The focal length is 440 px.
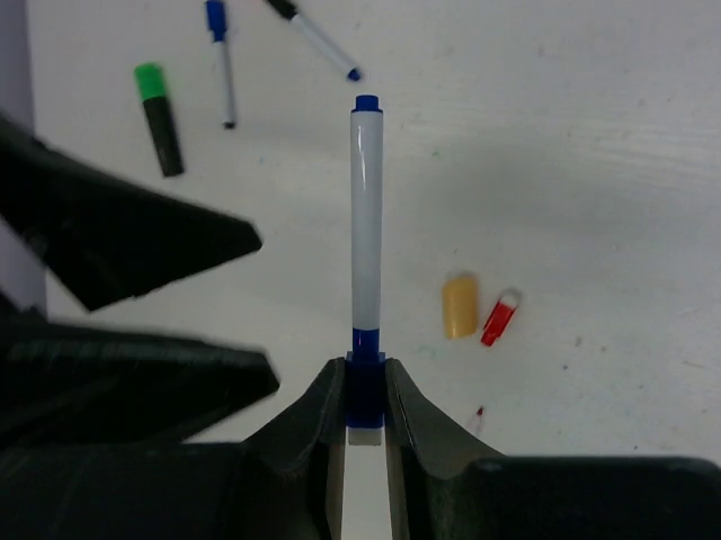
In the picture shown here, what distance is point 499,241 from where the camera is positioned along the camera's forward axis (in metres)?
0.302

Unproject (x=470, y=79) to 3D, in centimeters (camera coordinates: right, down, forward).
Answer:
(6.7, -13.2, 29.3)

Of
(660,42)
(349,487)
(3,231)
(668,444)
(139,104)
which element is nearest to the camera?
(660,42)

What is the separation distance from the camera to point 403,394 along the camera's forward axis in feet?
0.362

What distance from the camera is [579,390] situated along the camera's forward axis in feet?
0.966

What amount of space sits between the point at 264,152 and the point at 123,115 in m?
0.195

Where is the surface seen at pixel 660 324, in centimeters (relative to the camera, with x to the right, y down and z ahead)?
(17.6, 2.9, 26.6)

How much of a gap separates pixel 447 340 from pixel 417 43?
0.213 metres

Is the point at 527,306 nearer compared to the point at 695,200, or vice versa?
the point at 695,200

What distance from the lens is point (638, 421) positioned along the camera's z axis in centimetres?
28.1

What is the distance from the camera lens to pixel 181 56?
16.06 inches

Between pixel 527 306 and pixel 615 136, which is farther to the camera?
pixel 527 306

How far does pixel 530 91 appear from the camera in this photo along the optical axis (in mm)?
277

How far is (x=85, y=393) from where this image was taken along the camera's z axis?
0.317 feet

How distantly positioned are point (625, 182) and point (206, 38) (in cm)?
36.0

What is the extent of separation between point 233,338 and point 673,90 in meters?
0.397

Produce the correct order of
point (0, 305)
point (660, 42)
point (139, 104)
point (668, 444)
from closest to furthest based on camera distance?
1. point (0, 305)
2. point (660, 42)
3. point (668, 444)
4. point (139, 104)

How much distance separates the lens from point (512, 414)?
0.319 meters

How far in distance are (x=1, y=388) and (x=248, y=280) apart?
1.083 ft

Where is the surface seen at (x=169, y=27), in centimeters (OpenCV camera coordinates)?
(-18.7, -23.4, 40.9)

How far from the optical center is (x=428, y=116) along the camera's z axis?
31.0 cm

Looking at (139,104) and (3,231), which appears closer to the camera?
(139,104)

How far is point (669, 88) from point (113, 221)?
0.941ft
